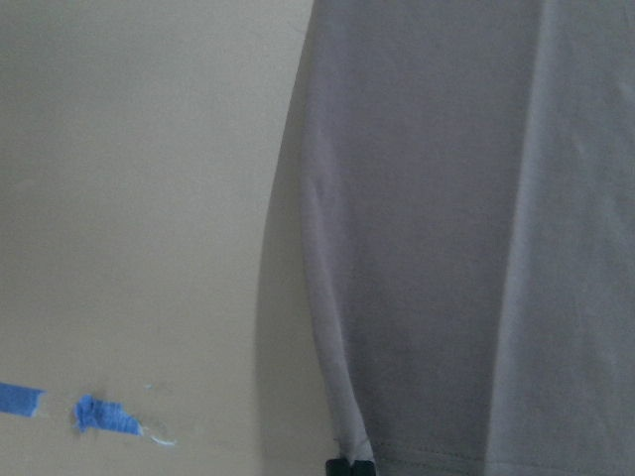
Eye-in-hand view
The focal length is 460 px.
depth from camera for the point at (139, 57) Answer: 0.190 metres.
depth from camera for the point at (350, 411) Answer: 0.174 metres.
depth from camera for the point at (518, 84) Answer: 0.218 metres.
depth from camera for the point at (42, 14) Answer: 0.185 metres.
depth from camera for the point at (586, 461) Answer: 0.208 metres.
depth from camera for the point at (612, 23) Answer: 0.229 metres.
